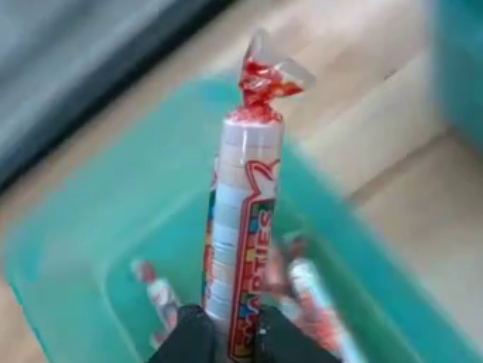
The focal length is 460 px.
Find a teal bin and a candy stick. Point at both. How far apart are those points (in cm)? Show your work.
Teal bin: pixel (122, 215), depth ≈ 24.1 cm
Candy stick: pixel (276, 78), depth ≈ 8.4 cm
Gap in the image plane ≈ 5.2 cm
Depth gap = 24.1 − 8.4 = 15.7 cm
Distance = √(gap in the image plane² + depth gap²) = √(5.2² + 15.7²) = 16.5 cm
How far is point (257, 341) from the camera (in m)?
0.089
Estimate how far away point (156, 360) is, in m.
0.077
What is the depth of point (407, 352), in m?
0.197
